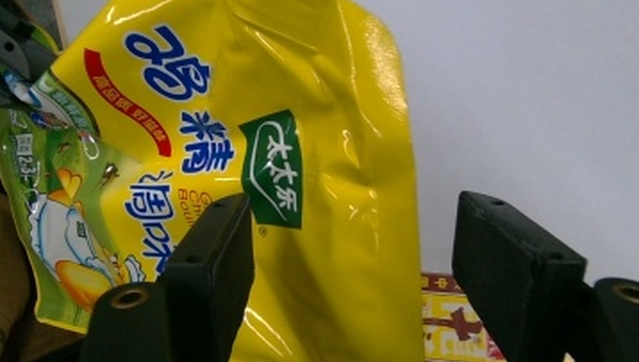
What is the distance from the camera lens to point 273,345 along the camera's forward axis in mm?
126

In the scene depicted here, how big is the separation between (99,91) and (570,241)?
268mm

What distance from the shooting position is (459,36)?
0.310 metres

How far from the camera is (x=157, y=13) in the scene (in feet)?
0.328

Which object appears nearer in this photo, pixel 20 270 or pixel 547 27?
pixel 20 270

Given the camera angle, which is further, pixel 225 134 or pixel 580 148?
pixel 580 148

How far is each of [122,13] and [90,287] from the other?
128 millimetres

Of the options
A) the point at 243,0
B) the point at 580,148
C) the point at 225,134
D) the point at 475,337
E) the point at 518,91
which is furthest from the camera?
the point at 518,91

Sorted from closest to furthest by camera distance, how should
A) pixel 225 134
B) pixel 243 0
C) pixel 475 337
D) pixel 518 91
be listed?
pixel 243 0 < pixel 225 134 < pixel 475 337 < pixel 518 91

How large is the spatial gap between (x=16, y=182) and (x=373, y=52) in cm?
18.0

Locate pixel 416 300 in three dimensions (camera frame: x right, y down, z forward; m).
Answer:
(0.026, 0.032, 0.101)

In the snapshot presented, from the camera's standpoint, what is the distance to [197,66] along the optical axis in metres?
0.114

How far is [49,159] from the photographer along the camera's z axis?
16.9cm

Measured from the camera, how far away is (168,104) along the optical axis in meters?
0.139

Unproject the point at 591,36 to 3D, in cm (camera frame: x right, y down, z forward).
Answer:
(20.7, -11.0, 29.6)

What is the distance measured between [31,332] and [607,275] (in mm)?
384

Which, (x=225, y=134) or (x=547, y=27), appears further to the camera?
(x=547, y=27)

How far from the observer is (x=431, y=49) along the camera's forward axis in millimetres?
309

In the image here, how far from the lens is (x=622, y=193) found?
250mm

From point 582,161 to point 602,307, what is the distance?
24.0cm

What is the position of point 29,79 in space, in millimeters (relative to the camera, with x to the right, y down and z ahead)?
(-101, -35, 136)

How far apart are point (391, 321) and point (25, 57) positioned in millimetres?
148

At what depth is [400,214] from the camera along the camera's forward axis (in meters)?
0.103
